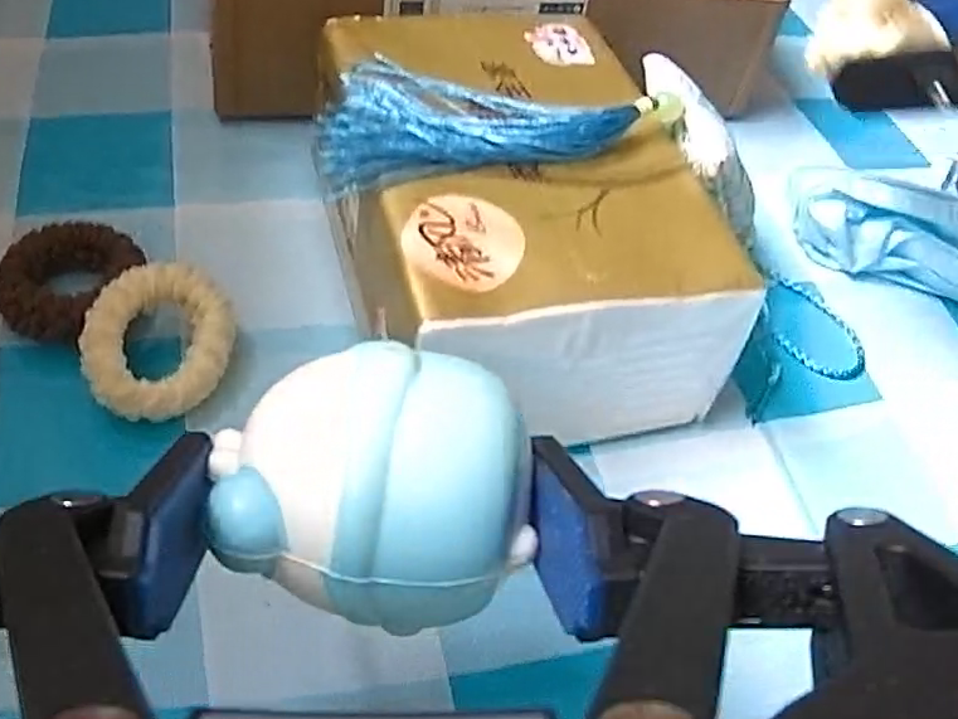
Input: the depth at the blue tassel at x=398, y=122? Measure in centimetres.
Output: 24.5
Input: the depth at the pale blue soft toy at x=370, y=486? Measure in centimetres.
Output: 12.3
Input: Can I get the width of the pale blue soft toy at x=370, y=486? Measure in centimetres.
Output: 4.8
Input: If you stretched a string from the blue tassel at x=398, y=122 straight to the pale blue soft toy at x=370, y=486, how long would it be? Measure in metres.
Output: 0.138
